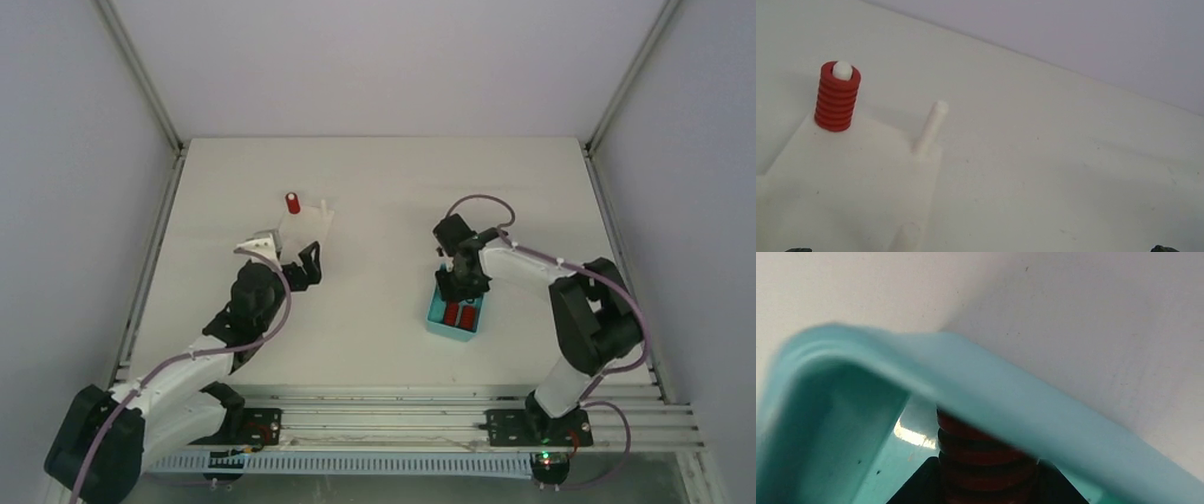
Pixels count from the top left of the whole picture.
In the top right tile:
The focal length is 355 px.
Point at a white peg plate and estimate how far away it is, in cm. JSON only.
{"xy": [843, 196], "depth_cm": 26.3}
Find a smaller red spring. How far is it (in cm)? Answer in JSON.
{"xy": [837, 97], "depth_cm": 27.0}
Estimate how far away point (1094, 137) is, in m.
0.497
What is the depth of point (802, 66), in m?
0.355
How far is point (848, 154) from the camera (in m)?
0.289
